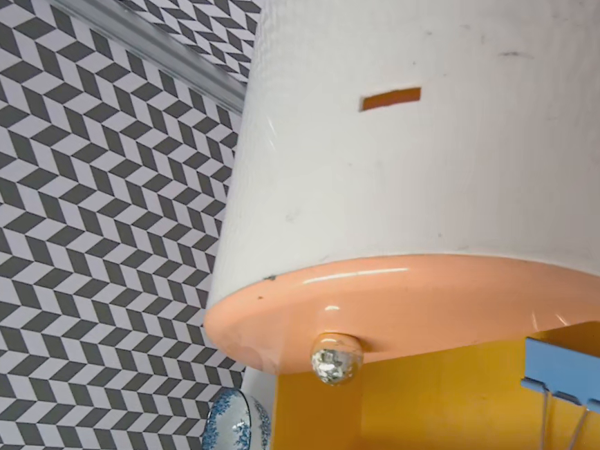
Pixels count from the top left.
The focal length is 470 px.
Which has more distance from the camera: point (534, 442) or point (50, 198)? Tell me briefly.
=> Probably point (50, 198).
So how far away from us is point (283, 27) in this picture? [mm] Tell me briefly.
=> Close to 224 mm.
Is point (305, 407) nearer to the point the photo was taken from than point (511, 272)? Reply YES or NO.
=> NO
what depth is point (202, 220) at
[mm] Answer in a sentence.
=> It's roughly 700 mm from the lens.
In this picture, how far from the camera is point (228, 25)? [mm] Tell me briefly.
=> Somewhere near 606 mm.
